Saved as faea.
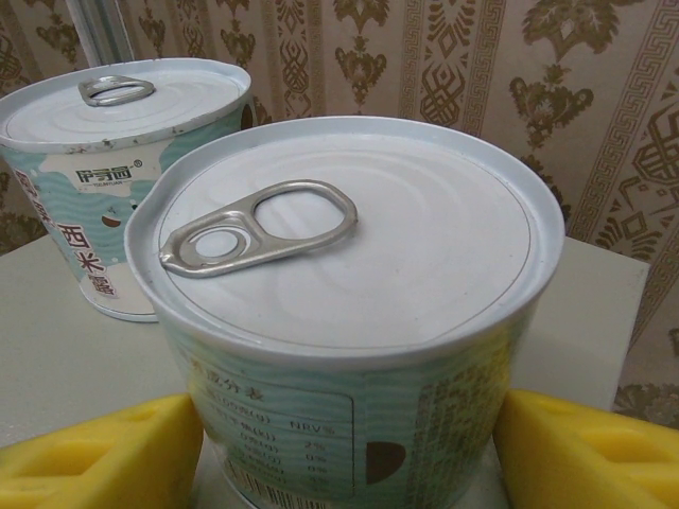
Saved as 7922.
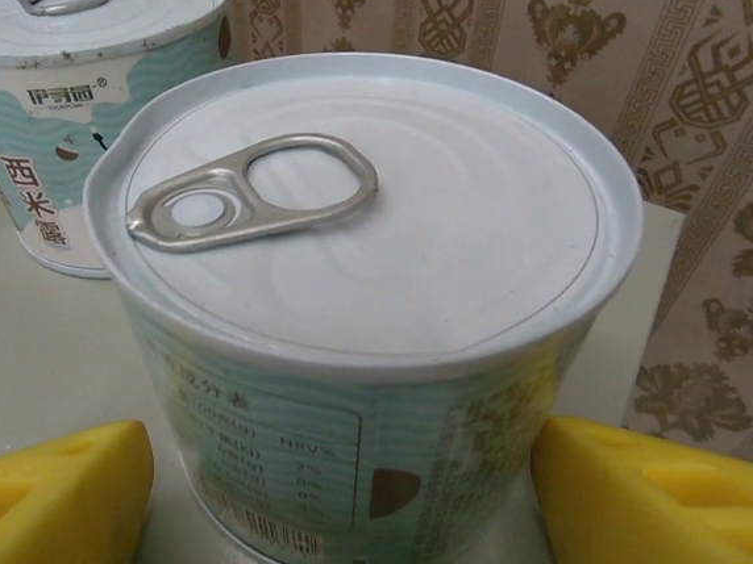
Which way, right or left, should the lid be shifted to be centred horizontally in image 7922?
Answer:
left
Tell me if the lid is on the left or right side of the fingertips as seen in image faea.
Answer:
right
